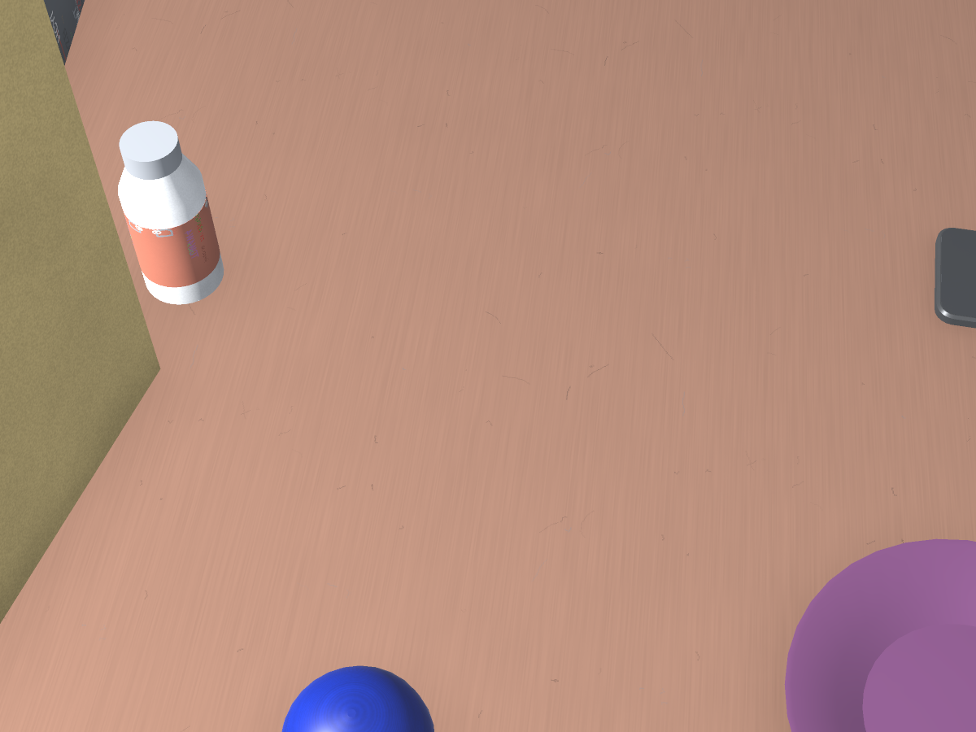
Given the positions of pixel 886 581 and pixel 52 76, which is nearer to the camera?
pixel 52 76

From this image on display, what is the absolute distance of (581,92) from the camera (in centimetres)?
91.0

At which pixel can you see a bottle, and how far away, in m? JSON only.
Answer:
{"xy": [168, 215], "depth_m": 0.750}

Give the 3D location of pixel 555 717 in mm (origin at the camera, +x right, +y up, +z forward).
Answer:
(31, -162, 657)

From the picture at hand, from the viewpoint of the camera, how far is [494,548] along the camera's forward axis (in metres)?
0.711

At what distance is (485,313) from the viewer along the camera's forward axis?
0.801 metres

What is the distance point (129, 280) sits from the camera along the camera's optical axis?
0.718m

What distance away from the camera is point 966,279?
2.635ft

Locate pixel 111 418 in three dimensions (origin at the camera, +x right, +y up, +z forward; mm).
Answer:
(-195, -27, 740)

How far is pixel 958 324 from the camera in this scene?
791 millimetres

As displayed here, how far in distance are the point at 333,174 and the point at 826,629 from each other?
401 mm

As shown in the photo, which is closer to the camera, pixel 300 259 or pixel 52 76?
pixel 52 76

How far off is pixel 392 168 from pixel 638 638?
1.113 feet

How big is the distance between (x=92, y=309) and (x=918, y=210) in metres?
0.476

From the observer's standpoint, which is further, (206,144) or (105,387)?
(206,144)

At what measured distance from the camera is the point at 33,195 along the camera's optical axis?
61.3cm

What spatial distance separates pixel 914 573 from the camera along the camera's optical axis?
685 mm

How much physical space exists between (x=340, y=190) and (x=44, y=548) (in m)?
0.279
